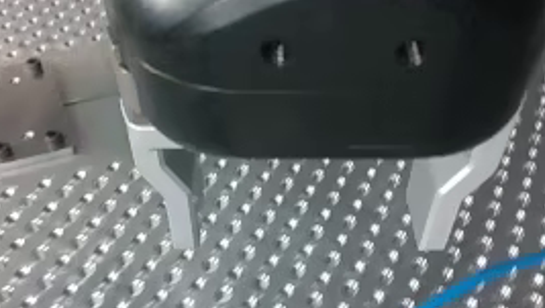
Could you estimate how far pixel (23, 280) is from the camera? -> 30.7 cm
How far off is pixel (494, 253) from whoever took this picture? -> 32.6 cm
the depth at pixel (86, 107)? -> 40.8 cm
